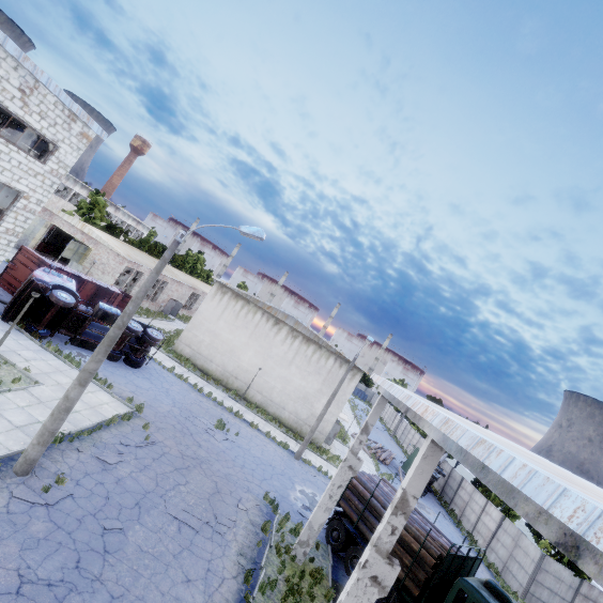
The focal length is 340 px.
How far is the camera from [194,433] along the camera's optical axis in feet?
65.4

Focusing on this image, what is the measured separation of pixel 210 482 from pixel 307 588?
5891 millimetres

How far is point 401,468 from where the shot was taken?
4328 cm

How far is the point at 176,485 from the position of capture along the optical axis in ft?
48.0

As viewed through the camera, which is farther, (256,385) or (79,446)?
(256,385)

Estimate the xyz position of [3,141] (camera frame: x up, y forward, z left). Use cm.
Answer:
(617, 1336, 1147)

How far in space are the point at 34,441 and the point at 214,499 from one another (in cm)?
759

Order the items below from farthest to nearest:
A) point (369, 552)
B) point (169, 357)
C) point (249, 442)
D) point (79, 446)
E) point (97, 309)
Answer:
point (169, 357) → point (249, 442) → point (97, 309) → point (79, 446) → point (369, 552)

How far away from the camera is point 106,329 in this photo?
2280 centimetres

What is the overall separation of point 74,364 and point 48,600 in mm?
13153

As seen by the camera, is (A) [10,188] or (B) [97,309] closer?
(A) [10,188]

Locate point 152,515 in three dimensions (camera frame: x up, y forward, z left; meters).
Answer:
(-7.49, 12.32, 5.18)

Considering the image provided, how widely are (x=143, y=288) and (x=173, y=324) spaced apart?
119 feet

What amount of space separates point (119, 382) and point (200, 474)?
26.2 feet

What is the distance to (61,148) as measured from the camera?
15468 millimetres

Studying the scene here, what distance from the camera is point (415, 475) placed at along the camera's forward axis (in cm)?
799

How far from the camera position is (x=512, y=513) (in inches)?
1289

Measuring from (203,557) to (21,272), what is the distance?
22.0m

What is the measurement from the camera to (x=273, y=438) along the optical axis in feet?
86.2

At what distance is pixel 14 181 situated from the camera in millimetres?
14530

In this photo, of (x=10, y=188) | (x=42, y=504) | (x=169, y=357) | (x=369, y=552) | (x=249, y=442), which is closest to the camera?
(x=369, y=552)

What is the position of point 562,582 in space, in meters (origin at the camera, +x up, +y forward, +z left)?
(-19.89, 24.32, -18.58)

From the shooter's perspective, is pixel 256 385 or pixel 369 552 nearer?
pixel 369 552
